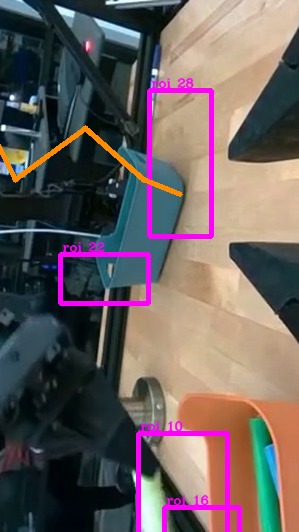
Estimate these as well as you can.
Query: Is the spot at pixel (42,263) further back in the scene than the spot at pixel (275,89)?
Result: Yes
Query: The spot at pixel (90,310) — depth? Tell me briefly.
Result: Estimated at 3.27 m.
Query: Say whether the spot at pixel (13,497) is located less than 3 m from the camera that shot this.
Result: Yes
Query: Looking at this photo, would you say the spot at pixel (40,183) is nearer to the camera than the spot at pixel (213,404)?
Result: No
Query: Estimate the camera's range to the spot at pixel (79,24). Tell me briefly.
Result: It's about 0.80 m away.
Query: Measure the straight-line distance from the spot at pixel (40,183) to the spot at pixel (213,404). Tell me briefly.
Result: approx 1.04 m
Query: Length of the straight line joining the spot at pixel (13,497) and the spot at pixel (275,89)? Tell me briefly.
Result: Close to 2.60 m.
